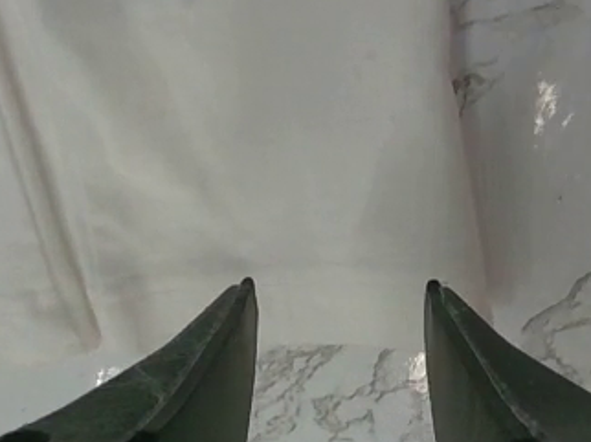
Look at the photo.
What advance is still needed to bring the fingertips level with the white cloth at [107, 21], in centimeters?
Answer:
9 cm
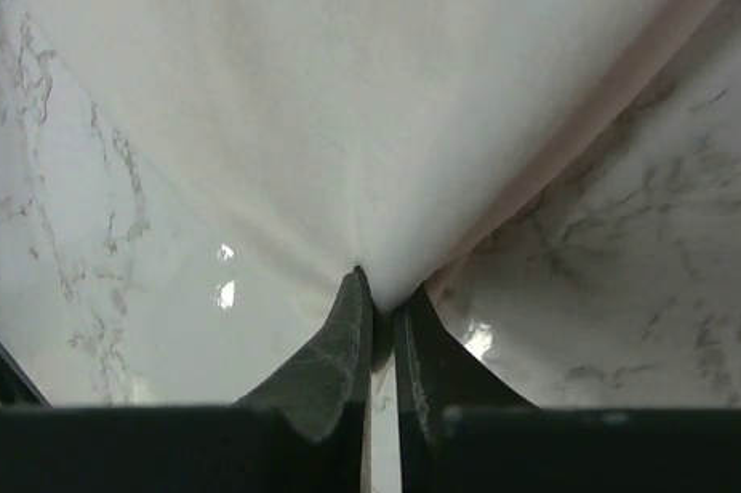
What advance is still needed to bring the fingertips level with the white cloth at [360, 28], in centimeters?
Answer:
4 cm
